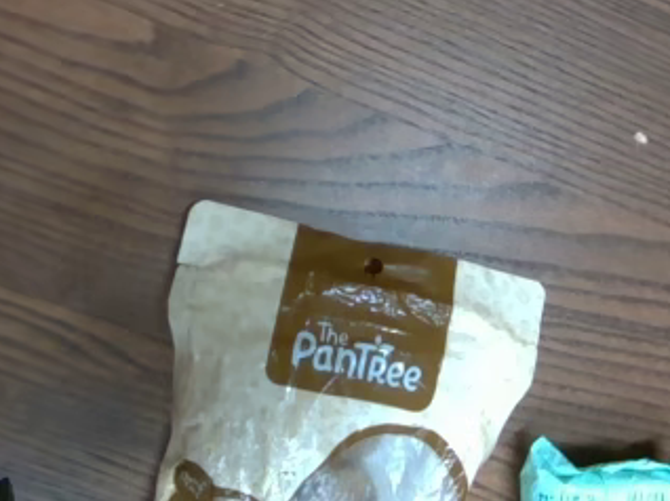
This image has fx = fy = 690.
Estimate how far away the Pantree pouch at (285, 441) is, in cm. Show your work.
Real size ≈ 12.7 cm
Edge pixels: (174, 421), (472, 477)
Size in the image = √((472 - 174)² + (477 - 421)²) = 303 px
Depth = focal length × real size / size in the image = 690 × 12.7 / 303 = 28.9 cm
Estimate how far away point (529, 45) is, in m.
0.300
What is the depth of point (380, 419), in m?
0.273
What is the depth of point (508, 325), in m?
0.291
